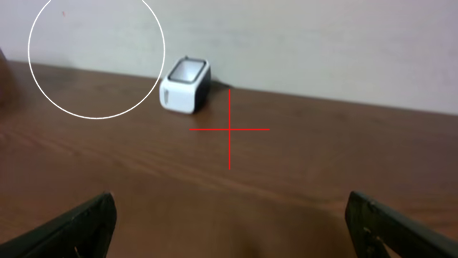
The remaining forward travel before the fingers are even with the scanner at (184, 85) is forty-three centimetres.
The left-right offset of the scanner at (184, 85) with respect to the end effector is nine centimetres left.
